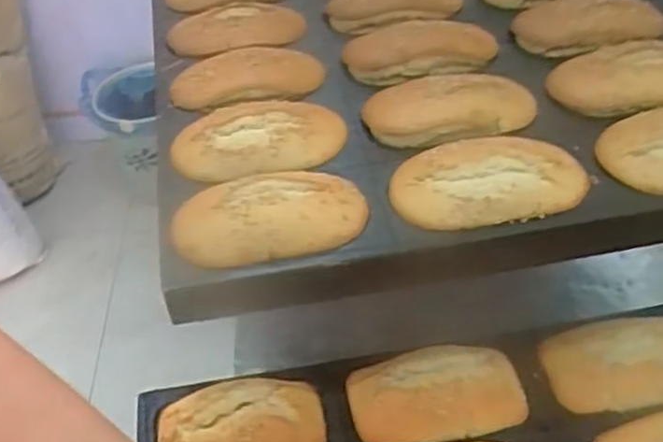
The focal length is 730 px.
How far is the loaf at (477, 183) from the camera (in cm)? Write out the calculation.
Edge pixels: (388, 196), (582, 167)
Physical span ≈ 11.3 cm
Span in the image = √((582 - 388)² + (196 - 167)²) = 196 px
Distance from the camera = focal length × physical span / span in the image = 730 × 11.3 / 196 = 42.1 cm
